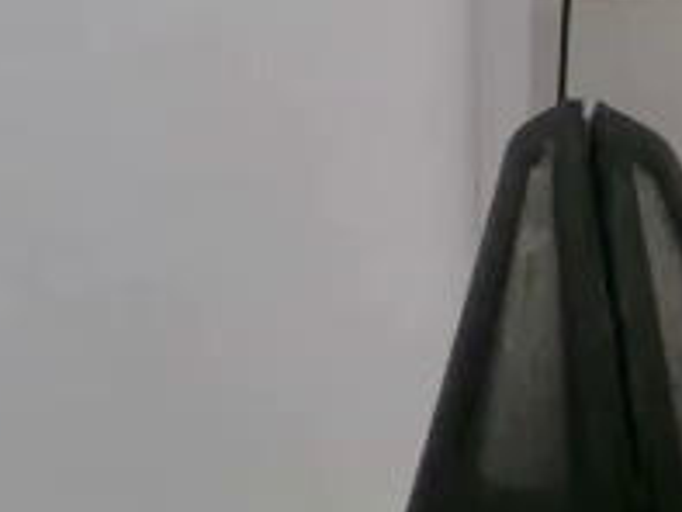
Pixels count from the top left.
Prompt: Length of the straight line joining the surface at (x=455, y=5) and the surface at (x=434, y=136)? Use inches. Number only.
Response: 3.2

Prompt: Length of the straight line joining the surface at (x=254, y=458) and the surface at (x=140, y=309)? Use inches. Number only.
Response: 5.9

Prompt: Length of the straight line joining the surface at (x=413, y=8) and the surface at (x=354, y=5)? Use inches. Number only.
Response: 1.2

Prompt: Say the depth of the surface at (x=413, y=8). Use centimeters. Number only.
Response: 56.7

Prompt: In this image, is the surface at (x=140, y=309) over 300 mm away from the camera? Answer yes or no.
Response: yes

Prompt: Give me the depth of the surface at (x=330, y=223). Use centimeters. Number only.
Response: 65.7

